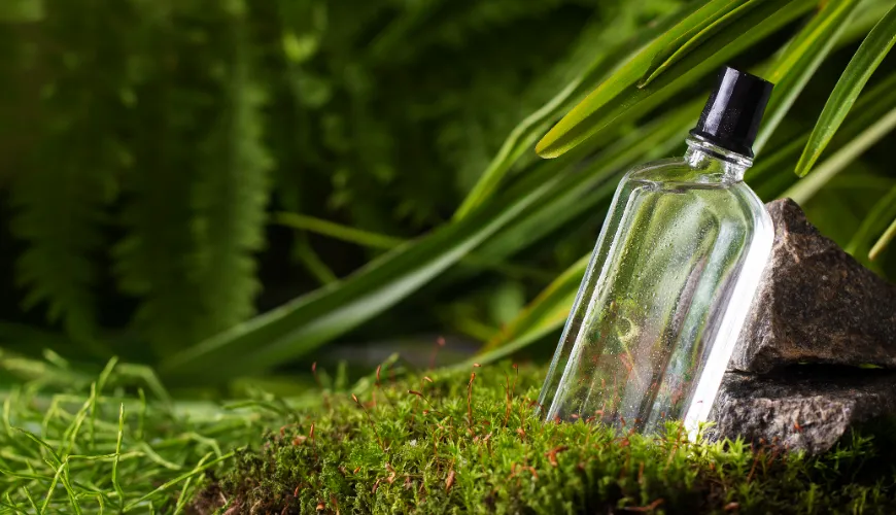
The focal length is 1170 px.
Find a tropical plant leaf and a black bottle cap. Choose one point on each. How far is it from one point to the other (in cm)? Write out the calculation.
Tropical plant leaf: at (349, 295), depth ~ 49.3 cm
Black bottle cap: at (734, 111), depth ~ 31.3 cm
Offset in the image plane ~ 13.0 cm
Depth offset = 49.3 - 31.3 = 18.0 cm
Distance = sqrt(offset in the image plane**2 + depth offset**2) = sqrt(13.0**2 + 18.0**2) = 22.2 cm
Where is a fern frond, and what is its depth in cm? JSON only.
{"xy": [232, 195], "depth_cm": 65.5}
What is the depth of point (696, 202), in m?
0.322
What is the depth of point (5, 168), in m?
0.771
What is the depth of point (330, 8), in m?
0.698
